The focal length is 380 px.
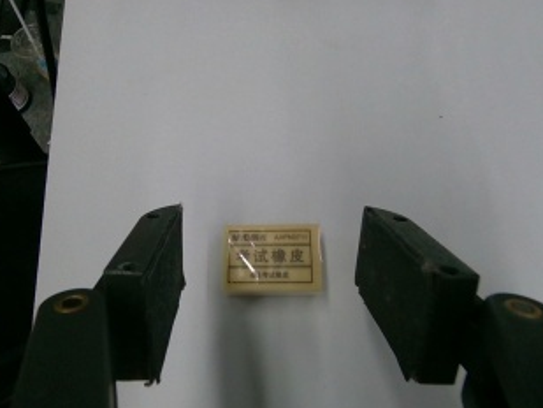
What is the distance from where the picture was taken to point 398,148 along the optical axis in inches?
5.99

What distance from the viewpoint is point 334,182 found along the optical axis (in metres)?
0.148

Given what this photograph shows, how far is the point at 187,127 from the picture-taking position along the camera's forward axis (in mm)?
156

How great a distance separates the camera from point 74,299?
2.49 inches

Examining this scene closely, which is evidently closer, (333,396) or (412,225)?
(412,225)

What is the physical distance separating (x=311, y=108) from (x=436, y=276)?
0.103 metres

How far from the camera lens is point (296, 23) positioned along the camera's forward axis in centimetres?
17.2

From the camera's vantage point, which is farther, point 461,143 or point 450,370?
point 461,143

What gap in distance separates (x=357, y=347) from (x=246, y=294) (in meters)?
0.041

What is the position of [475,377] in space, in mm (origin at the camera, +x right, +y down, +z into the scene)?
(35, 30, 69)

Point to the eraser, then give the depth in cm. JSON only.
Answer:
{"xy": [275, 259], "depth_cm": 12.6}

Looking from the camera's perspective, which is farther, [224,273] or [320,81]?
[320,81]

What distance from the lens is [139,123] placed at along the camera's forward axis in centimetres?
15.7

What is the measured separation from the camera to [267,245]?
0.128 metres

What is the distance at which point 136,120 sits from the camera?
15.8 centimetres

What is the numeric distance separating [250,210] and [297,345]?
0.051 m

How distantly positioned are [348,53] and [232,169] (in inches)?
2.81

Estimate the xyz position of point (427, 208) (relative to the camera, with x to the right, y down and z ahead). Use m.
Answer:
(0.056, 0.002, 0.145)
